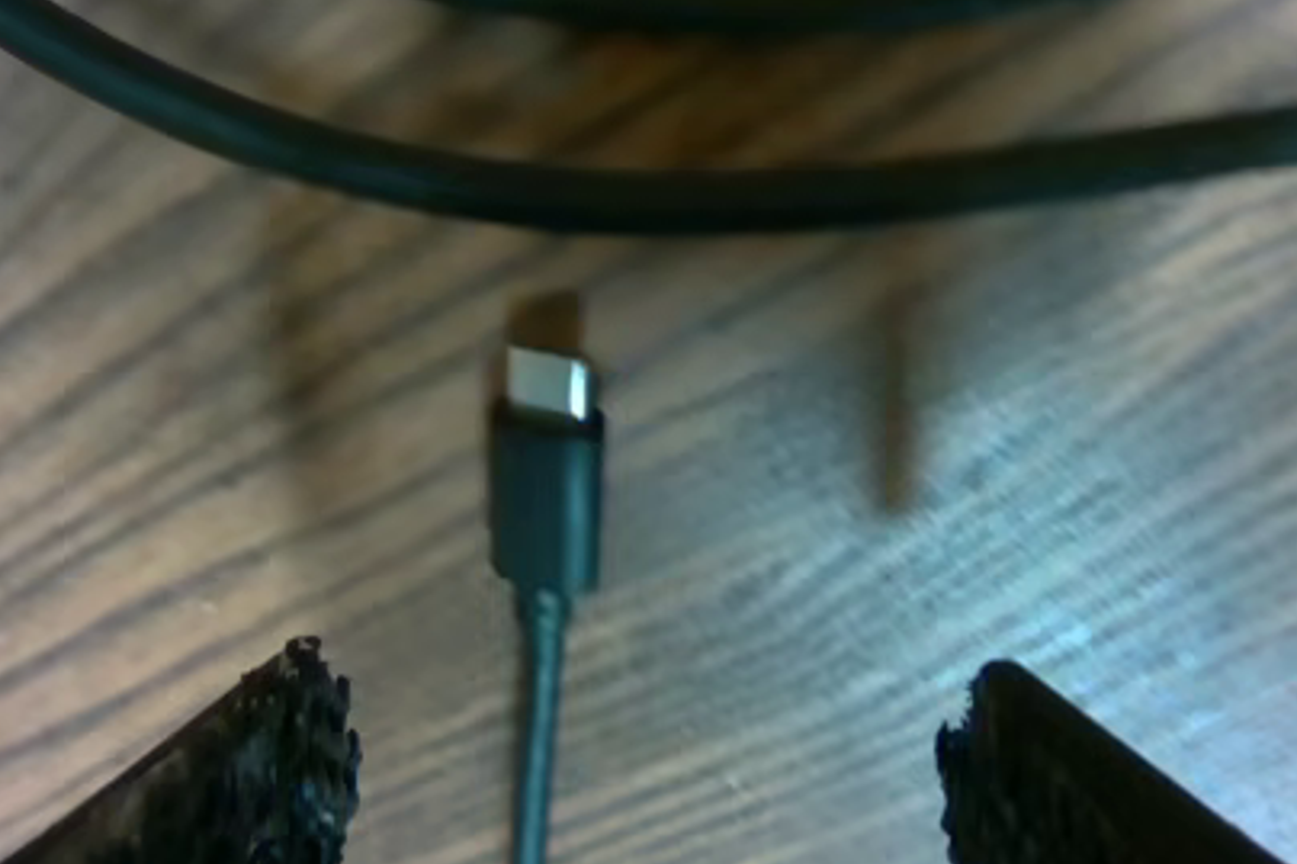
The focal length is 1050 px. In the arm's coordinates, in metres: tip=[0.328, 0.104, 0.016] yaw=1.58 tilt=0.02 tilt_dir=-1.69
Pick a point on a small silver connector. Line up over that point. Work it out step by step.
Small silver connector: pixel (547, 380)
Going straight down, the gripper lands at: (675, 555)
Gap right in the image ≈ -0.013 m
Gap up in the image ≈ 0.023 m
Image right, in the arm's axes = (cos(yaw), sin(yaw)) = (cos(1.58), sin(1.58)) = (-0.009, 1.000)
Image up, in the arm's axes = (-sin(yaw), cos(yaw)) = (-1.000, -0.009)
Move = gap right * image right + gap up * image up = -0.013 * (-0.009, 1.000) + 0.023 * (-1.000, -0.009) = (-0.023, -0.013) m
Goal = tip + move = (0.328, 0.104) + (-0.023, -0.013) = (0.305, 0.091) m
Length of the move = sqrt((-0.023)^2 + (-0.013)^2) = 0.026 m
Lined up before moving (within 0.02 m)? 0.026 >= 0.02, so no
